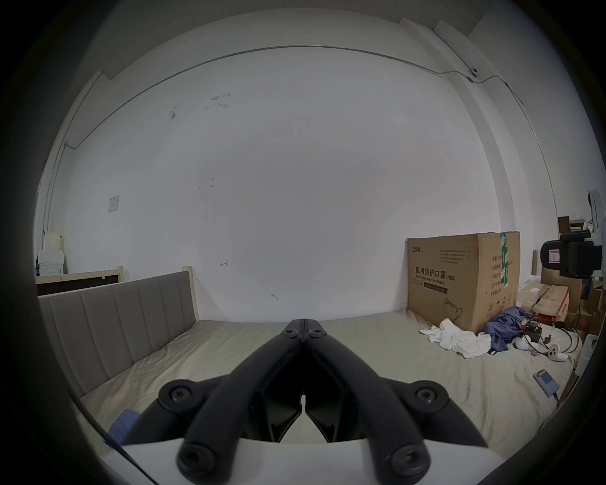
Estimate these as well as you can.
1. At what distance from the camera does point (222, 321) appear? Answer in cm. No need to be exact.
Roughly 110 centimeters.
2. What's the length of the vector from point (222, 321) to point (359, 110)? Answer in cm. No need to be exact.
The distance is about 191 centimeters.
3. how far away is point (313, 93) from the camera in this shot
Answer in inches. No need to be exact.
It's about 45 inches away.
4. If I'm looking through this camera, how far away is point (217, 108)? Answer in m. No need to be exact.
I'd estimate 1.15 meters.
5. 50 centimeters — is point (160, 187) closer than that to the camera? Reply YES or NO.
NO
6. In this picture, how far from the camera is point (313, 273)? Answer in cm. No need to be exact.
Around 112 centimeters.
